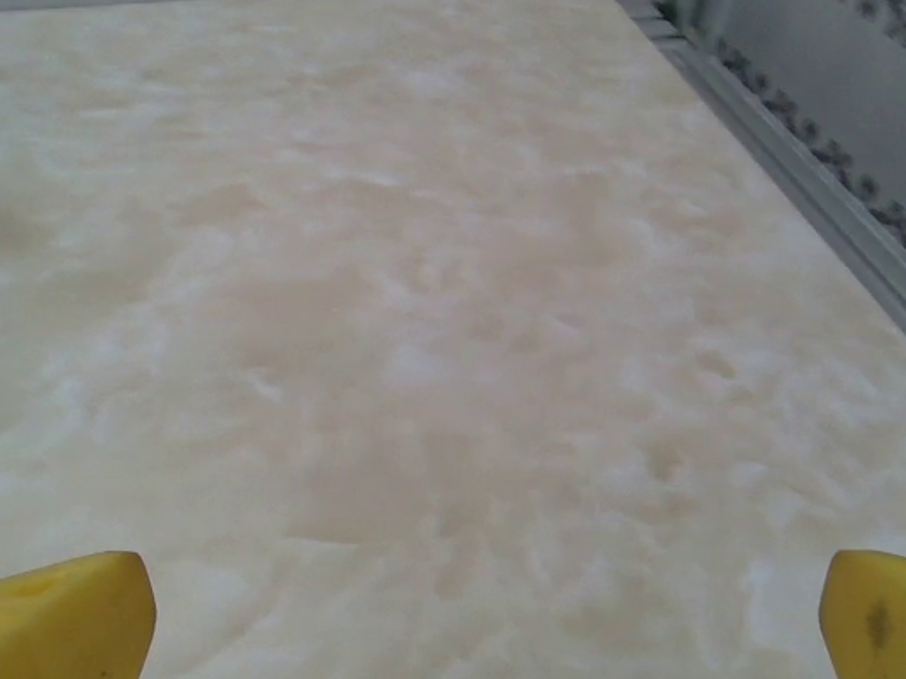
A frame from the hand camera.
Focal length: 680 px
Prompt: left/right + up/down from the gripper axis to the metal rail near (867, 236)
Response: It's 7.7in right and 1.4in down.

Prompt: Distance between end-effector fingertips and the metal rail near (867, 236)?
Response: Around 13.0in to the metal rail near (867, 236).

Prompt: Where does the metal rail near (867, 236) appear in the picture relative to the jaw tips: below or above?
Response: In the picture, the metal rail near (867, 236) is above the jaw tips.

